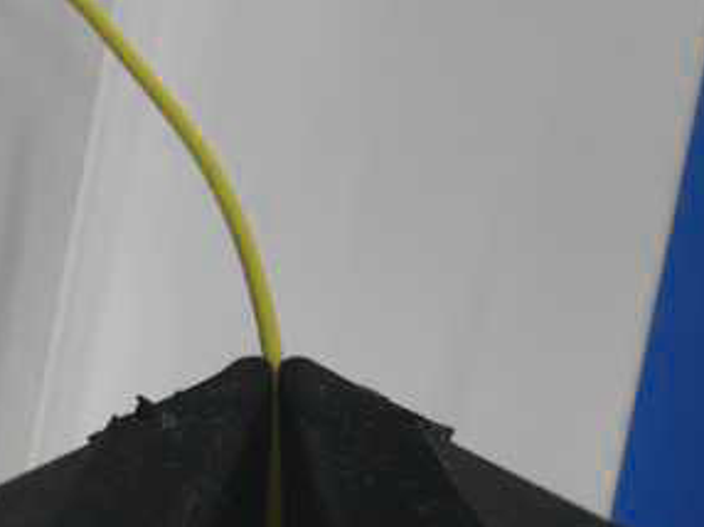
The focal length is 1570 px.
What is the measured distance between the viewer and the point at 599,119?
9.55 inches

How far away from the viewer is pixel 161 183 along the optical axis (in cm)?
23.3

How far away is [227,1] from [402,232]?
4.3cm

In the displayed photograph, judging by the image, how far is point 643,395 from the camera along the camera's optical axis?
24.7 cm

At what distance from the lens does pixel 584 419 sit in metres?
0.245

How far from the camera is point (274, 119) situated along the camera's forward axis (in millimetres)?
235

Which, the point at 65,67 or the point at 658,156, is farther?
the point at 658,156

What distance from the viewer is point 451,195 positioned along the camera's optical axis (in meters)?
0.240

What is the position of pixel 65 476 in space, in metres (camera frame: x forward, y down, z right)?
(0.106, 0.015, -0.020)

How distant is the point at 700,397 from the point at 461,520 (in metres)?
0.157

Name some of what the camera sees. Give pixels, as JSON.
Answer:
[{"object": "thin yellow solder", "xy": [200, 156]}]

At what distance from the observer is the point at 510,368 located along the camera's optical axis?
0.243 m

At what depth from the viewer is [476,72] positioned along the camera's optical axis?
239 millimetres

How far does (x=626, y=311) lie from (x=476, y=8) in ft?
0.170

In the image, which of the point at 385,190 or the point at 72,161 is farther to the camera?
the point at 385,190

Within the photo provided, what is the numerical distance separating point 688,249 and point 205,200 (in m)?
0.075

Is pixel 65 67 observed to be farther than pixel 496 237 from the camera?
No

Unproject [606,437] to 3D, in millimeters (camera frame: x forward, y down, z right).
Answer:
(246, 27, 40)
